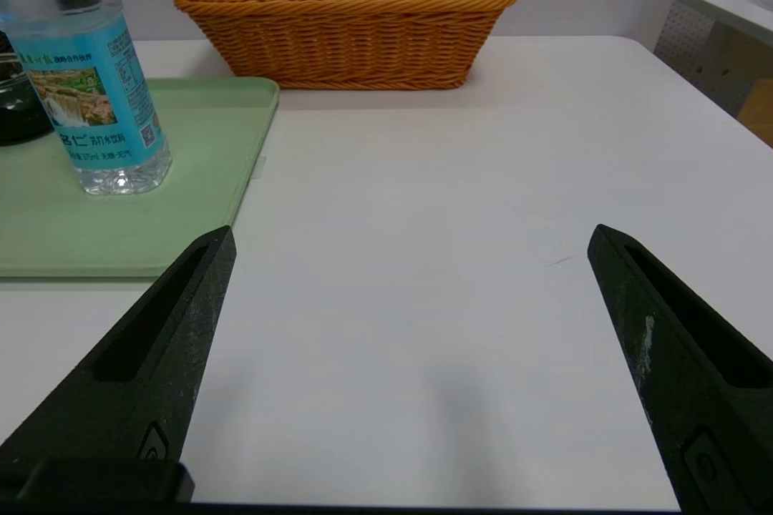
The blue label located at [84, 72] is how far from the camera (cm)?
26.5 centimetres
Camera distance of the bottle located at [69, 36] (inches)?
9.9 inches
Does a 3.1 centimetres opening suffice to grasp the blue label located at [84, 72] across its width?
No
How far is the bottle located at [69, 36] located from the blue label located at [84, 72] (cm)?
2.0 centimetres
